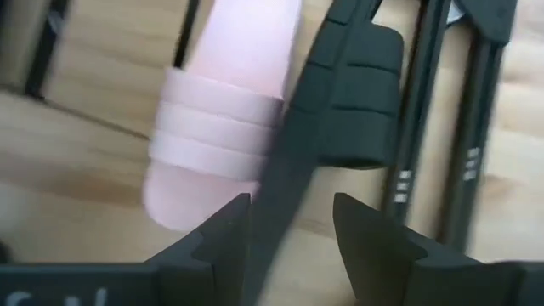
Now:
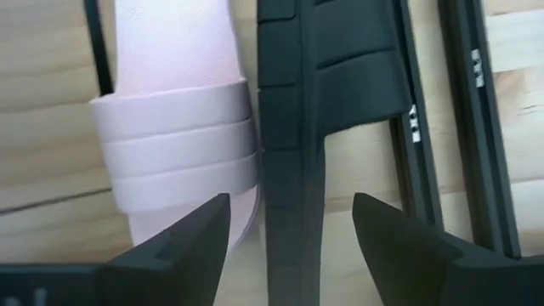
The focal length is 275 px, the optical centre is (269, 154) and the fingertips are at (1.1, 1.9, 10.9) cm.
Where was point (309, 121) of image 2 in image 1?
[312, 145]
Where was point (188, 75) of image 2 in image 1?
[241, 77]
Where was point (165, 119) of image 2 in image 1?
[213, 103]
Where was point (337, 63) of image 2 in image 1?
[346, 109]
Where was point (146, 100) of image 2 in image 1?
[205, 84]
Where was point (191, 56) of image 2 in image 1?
[250, 66]
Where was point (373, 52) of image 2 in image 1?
[375, 111]
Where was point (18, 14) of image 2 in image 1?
out of view
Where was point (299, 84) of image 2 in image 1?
[317, 114]
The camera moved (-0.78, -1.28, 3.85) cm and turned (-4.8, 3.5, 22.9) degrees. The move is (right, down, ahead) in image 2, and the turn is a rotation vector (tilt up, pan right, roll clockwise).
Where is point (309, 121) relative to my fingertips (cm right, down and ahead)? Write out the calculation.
Same point in image 1: (312, 145)
Lens distortion: small
Without the rotation = (312, 145) rotated by (4.8, -3.5, -22.9) degrees = (284, 110)
Shift in x = 284 - 309 = -25 px
Pixels from centre = 284 - 269 = 15 px
Depth = (focal length * move right - pixels from centre * move ahead) / shift = (275 * (-0.78) - 15 * 3.85) / (-25) = (-214.5 - 57.75) / (-25) = -272.25 / (-25) = 10.9 cm
Right of the camera = (x - centre x) * depth / focal length = (309 - 269) * 10.9 / 275 = 1.6 cm
Down from the camera = (y - centre y) * depth / focal length = (121 - 154) * 10.9 / 275 = -1.3 cm
Offset = (right, down, depth) - fingertips = (1.6, -1.3, 10.9) - (1.1, 1.9, 10.9) = (0.5, -3.2, 0.0) cm
Between the fingers? no
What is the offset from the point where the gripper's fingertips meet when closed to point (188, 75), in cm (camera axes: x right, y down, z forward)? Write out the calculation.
Same point in image 1: (241, 77)
Lens distortion: small
Without the rotation = (241, 77) rotated by (4.8, -3.5, -22.9) degrees = (190, 72)
Shift in y = 72 - 75 = -3 px, too small to triangulate
Estimated depth ≈ 18.8 cm
Right of the camera = (x - centre x) * depth / focal length = (188 - 269) * 18.8 / 275 = -5.5 cm
Down from the camera = (y - centre y) * depth / focal length = (75 - 154) * 18.8 / 275 = -5.4 cm
Offset = (right, down, depth) - fingertips = (-5.5, -5.4, 18.8) - (1.1, 1.9, 10.9) = (-6.6, -7.3, 7.9) cm
Between the fingers? no
